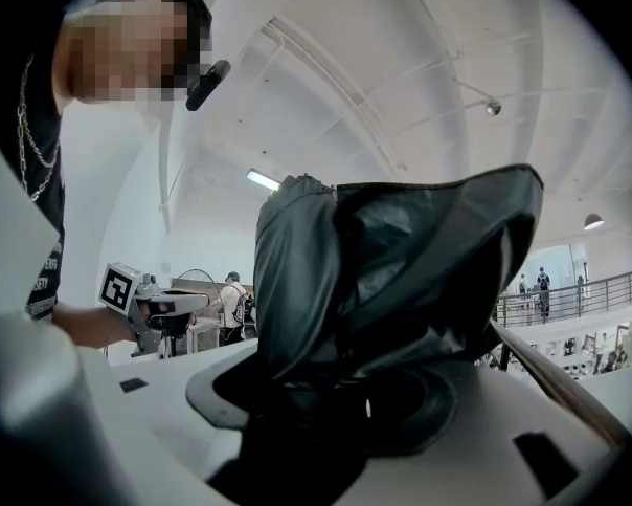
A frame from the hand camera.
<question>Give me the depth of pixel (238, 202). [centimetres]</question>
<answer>Around 272.9 centimetres.</answer>
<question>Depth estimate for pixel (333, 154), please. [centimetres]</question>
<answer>Maybe 215.6 centimetres.</answer>
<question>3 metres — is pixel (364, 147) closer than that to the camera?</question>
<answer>yes</answer>
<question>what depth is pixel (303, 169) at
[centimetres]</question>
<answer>Depth: 239.0 centimetres.</answer>
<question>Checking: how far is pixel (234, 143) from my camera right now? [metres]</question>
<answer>The depth is 1.757 metres.</answer>
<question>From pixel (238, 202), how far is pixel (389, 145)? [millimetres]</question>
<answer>roughly 2718 millimetres</answer>
